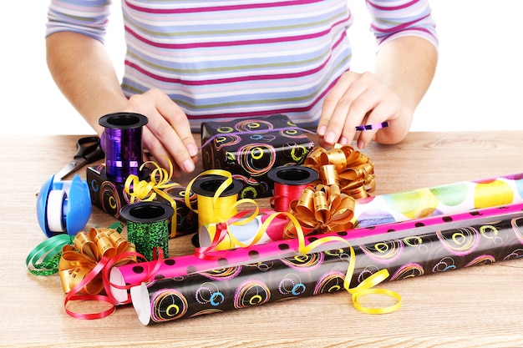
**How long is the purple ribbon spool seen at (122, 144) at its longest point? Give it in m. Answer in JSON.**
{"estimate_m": 0.09}

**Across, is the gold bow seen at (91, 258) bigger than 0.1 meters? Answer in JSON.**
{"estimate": false}

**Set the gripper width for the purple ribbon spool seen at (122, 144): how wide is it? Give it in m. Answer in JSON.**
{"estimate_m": 0.05}

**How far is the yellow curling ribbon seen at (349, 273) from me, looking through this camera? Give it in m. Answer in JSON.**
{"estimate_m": 1.28}

